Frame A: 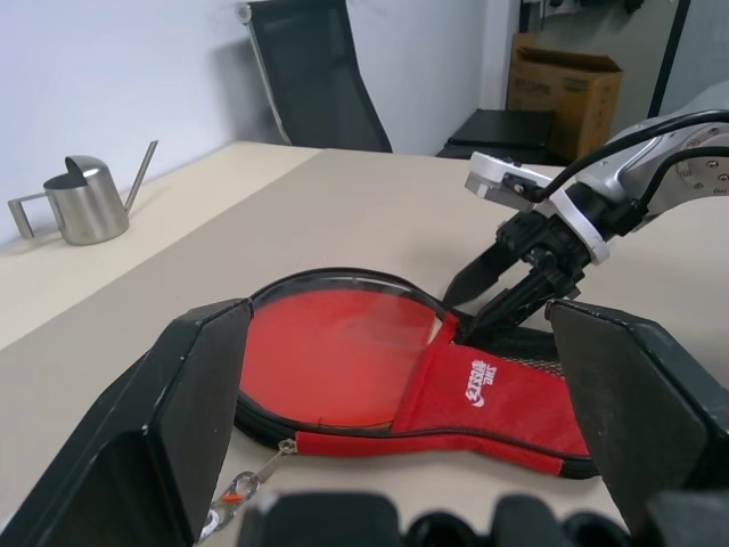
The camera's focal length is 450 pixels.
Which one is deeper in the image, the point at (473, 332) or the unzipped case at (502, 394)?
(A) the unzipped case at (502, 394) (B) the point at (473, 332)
(B)

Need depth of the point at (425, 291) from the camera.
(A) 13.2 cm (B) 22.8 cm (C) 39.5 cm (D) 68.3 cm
(C)

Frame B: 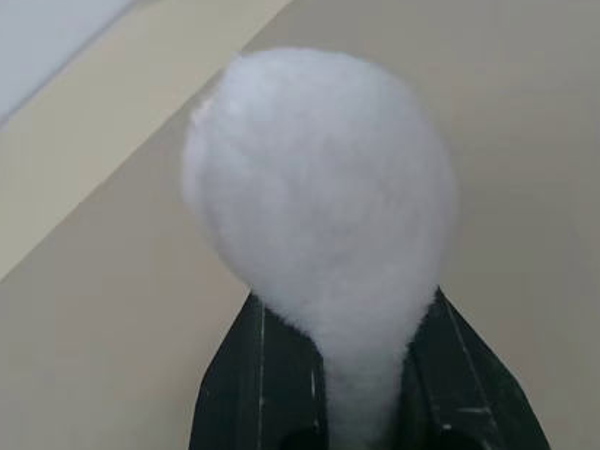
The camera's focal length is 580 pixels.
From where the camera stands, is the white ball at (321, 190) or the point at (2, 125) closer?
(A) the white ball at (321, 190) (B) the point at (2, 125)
(A)

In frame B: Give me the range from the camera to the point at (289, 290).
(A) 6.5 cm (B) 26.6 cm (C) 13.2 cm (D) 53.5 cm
(A)

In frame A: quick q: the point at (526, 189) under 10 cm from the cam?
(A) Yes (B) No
(B)

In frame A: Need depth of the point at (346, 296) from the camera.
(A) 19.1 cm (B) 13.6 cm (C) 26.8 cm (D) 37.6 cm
(D)

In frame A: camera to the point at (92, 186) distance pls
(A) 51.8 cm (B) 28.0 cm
(A)

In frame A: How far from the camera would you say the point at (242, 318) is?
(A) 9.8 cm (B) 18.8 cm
(A)

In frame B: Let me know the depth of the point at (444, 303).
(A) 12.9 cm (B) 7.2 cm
(B)

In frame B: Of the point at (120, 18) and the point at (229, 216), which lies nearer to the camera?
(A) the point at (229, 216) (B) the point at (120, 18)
(A)

